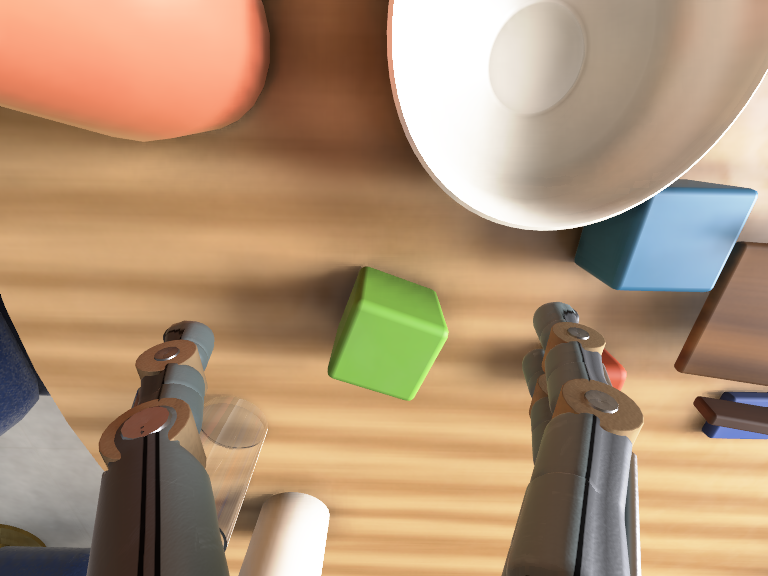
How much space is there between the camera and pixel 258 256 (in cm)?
21.6

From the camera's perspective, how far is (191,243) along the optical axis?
21.2 centimetres

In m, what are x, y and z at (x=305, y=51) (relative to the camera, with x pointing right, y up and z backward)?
(-0.041, 0.123, -0.168)

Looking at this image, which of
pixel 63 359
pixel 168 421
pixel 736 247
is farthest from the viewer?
pixel 63 359

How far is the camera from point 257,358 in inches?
9.89

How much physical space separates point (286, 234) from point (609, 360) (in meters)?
0.231

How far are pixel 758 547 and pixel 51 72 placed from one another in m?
0.656

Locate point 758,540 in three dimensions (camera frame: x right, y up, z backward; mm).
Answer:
(402, -271, -347)

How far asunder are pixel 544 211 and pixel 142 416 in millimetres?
172

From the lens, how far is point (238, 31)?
0.405 ft

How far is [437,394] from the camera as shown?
26.5cm

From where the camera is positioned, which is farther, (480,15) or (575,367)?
(480,15)

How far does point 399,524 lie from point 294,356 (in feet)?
0.761

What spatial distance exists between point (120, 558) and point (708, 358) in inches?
11.50

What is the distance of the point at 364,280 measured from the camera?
0.193 meters

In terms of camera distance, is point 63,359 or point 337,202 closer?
point 337,202

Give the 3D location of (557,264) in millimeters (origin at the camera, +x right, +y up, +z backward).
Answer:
(116, 16, -216)

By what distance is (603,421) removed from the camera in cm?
6.2

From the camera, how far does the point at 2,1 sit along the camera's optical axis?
6.6 cm

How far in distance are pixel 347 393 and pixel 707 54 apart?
283 millimetres

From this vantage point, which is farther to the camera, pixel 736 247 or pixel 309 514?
pixel 309 514

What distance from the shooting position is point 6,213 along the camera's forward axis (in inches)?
8.07

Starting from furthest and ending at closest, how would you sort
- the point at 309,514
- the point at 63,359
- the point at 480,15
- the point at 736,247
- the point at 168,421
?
the point at 309,514 > the point at 63,359 > the point at 736,247 > the point at 480,15 > the point at 168,421
